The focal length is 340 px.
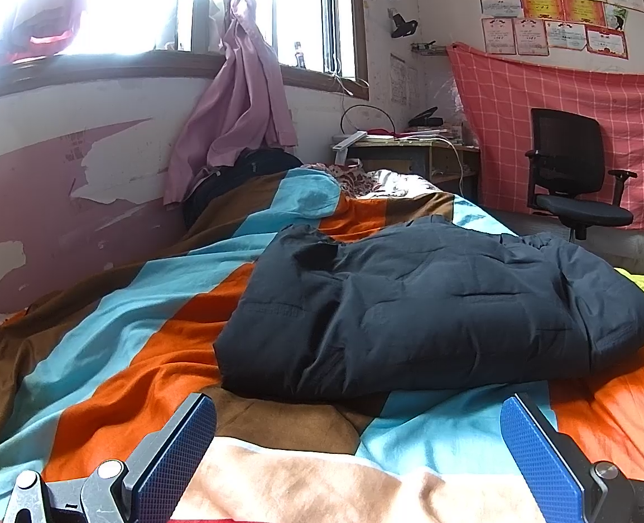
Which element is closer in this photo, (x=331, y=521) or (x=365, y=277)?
(x=331, y=521)

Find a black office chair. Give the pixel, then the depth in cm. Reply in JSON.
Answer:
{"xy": [574, 179], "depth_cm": 142.1}

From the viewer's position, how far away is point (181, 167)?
74.1cm

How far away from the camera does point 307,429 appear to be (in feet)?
0.857

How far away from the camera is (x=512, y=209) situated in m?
1.800

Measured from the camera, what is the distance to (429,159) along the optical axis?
3.560ft

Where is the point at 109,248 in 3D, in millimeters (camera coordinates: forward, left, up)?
(649, 469, 40)

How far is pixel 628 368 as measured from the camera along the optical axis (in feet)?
0.896

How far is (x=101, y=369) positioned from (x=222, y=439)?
0.218 m

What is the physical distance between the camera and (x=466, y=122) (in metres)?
1.818

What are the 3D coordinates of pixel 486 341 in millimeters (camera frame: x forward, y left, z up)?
(282, -150, -71)

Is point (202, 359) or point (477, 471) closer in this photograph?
point (477, 471)

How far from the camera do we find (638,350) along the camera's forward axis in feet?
0.939

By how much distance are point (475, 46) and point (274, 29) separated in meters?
1.341

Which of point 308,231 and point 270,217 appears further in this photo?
point 270,217

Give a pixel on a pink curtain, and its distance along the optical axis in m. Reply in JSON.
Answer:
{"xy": [236, 112], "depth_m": 0.805}

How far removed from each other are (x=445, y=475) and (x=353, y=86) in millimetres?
1439

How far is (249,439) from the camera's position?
24.0 cm

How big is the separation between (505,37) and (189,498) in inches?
93.96
